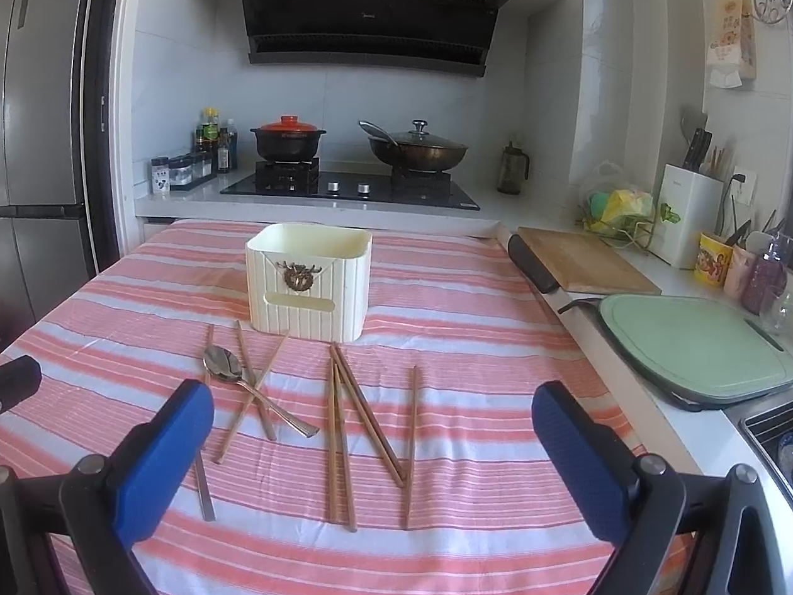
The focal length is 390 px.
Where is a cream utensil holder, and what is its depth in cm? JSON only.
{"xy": [309, 272], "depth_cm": 47.8}
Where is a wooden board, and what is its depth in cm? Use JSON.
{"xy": [582, 261], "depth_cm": 66.5}
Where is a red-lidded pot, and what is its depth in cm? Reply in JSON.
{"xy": [288, 139], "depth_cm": 112.9}
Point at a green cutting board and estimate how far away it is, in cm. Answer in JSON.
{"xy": [697, 347], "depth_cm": 39.3}
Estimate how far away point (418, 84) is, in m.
1.36
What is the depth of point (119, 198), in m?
0.89
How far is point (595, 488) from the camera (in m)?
0.07
